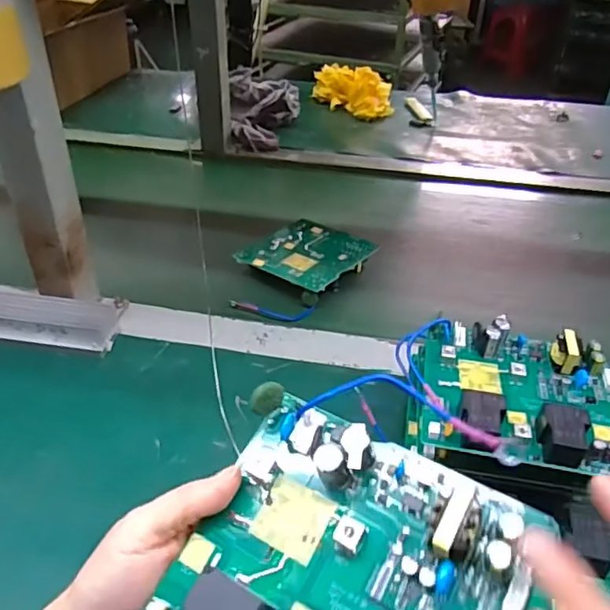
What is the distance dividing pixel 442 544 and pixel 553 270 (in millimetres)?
557

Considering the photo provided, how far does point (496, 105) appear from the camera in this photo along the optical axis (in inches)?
44.59

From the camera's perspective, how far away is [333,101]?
107.8 centimetres

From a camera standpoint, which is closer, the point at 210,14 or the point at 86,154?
the point at 210,14

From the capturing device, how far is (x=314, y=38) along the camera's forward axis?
1726 mm

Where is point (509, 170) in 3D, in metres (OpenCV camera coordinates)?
(0.310, -0.204, 0.864)

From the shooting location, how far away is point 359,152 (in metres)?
0.905

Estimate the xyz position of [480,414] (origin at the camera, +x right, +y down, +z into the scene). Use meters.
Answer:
(0.107, 0.067, 0.348)

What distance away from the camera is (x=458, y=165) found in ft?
2.866

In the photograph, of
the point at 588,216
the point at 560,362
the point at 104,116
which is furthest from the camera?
the point at 104,116

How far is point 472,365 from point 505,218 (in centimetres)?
41.4

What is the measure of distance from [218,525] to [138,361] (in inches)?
11.36

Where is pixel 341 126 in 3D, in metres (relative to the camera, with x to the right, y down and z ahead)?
(0.065, -0.317, 1.014)

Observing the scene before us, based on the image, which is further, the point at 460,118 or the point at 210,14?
the point at 460,118

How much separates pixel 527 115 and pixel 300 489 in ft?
3.370

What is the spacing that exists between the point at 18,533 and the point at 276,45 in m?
1.676

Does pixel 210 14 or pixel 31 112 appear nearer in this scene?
pixel 31 112

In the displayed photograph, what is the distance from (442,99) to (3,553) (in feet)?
3.504

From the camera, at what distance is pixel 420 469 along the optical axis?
24.6 centimetres

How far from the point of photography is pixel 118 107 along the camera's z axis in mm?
1153

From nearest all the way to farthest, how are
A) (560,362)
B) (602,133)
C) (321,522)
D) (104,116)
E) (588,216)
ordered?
1. (321,522)
2. (560,362)
3. (588,216)
4. (602,133)
5. (104,116)

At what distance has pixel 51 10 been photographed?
47.38 inches

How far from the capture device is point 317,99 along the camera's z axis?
1113 millimetres
